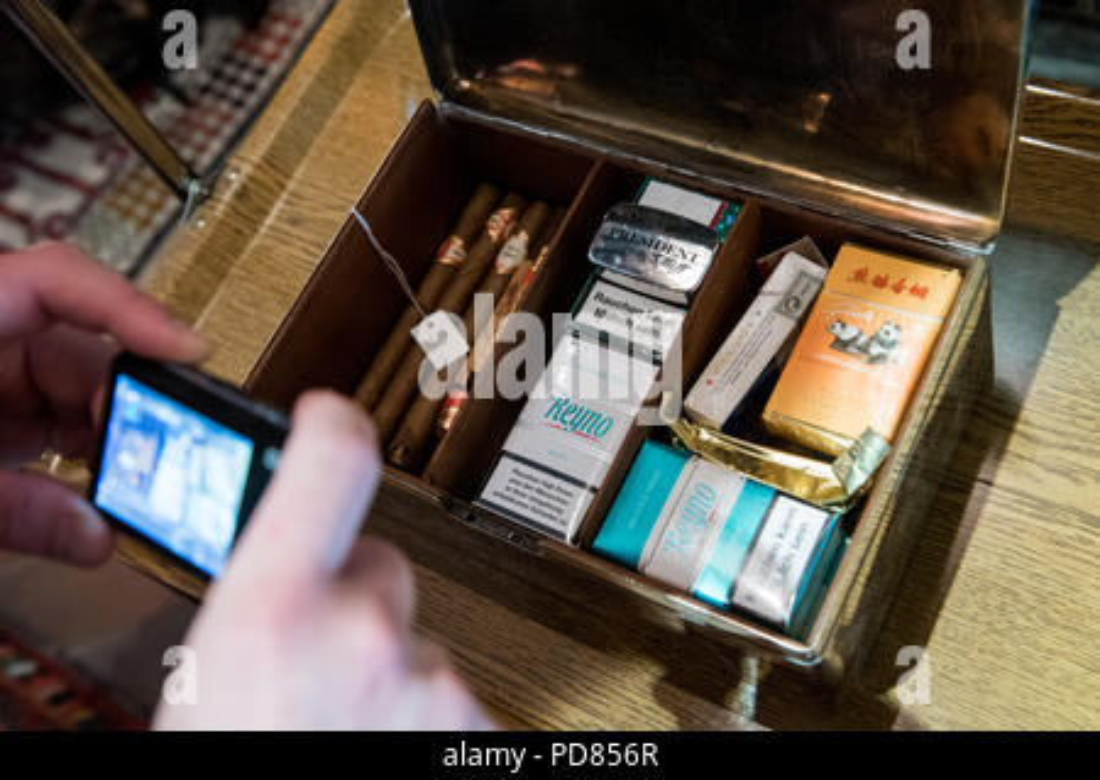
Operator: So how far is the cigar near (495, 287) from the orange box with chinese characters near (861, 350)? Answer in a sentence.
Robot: The distance from the cigar near (495, 287) to the orange box with chinese characters near (861, 350) is 177 mm.
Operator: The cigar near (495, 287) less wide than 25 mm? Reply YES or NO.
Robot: YES
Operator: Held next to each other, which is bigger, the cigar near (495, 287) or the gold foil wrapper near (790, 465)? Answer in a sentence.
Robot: Comparing the real dimensions of the cigar near (495, 287) and the gold foil wrapper near (790, 465), the bigger is the cigar.
